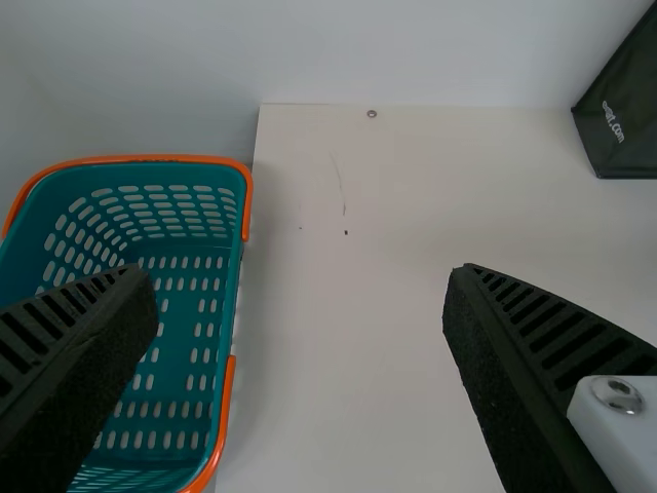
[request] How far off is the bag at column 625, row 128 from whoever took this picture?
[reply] 19.5 inches.
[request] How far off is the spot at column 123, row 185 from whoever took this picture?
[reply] 20.7 inches.
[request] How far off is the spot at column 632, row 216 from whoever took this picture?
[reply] 20.5 inches.
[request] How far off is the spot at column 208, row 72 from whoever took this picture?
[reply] 21.8 inches.
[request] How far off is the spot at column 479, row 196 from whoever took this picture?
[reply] 20.9 inches.
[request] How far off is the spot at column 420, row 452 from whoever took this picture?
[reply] 15.3 inches.
